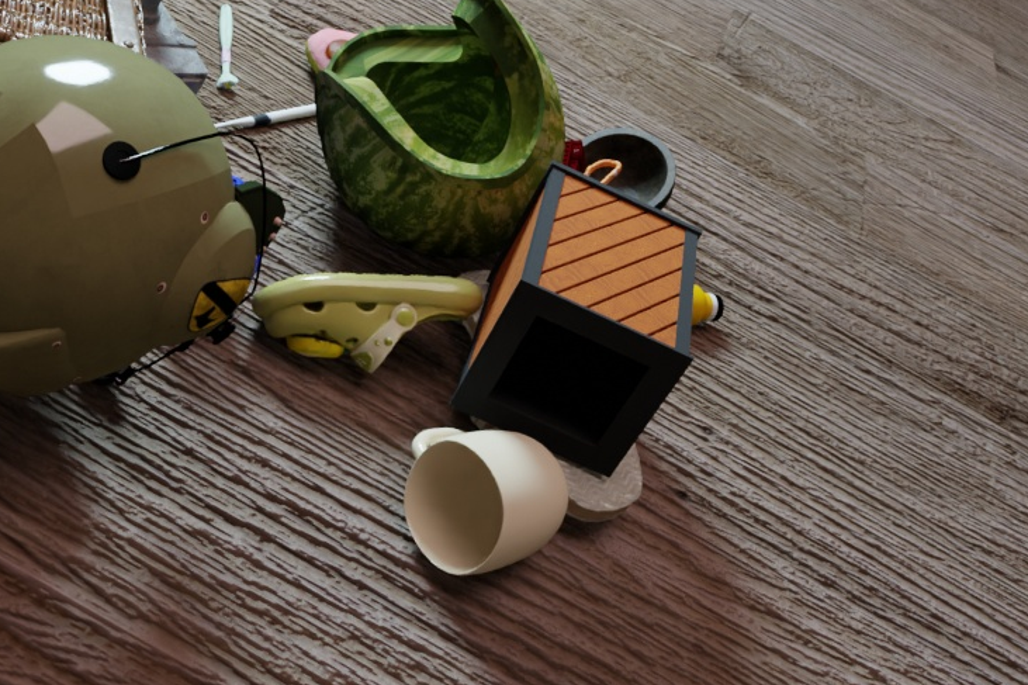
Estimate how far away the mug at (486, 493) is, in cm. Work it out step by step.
Edge pixels: (403, 502), (568, 502)
Physical size: about 12.3 cm
Size in pixels = 568 - 403 = 165 px
Focal length: about 1290 px
Distance from the camera = focal length * physical size / size in pixels = 1290 * 12.3 / 165 = 96.2 cm
